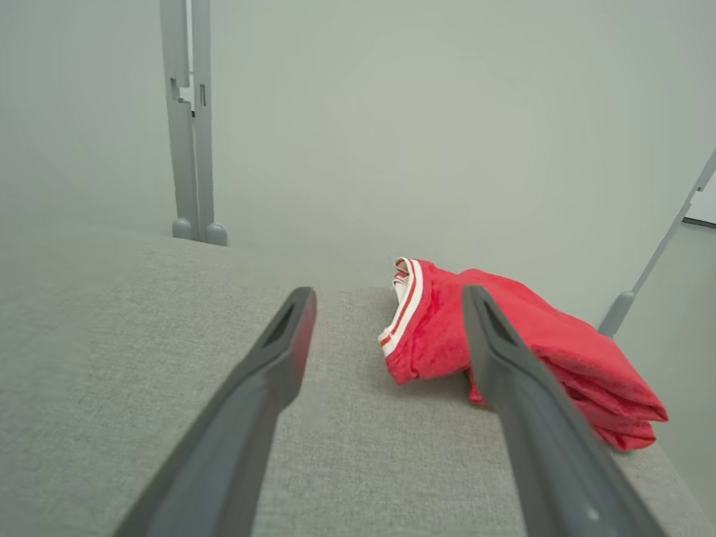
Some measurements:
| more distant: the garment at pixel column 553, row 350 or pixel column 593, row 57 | pixel column 593, row 57 |
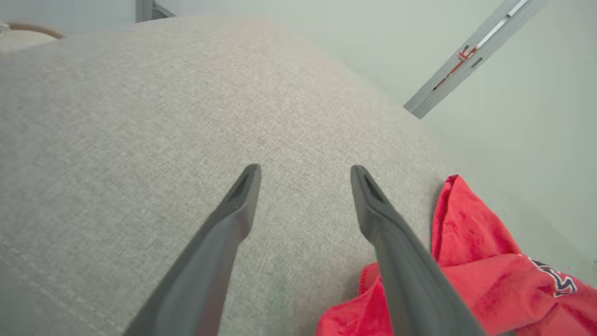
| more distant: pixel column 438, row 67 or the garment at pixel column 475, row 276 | pixel column 438, row 67 |
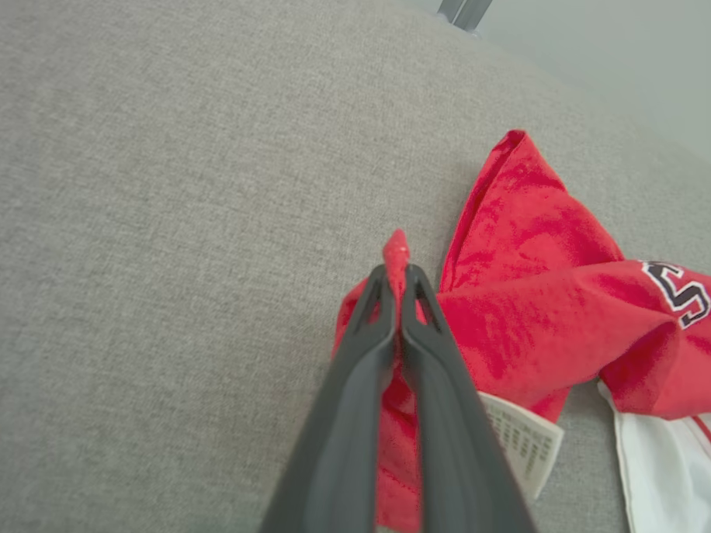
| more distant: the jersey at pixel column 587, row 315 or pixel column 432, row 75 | pixel column 432, row 75 |
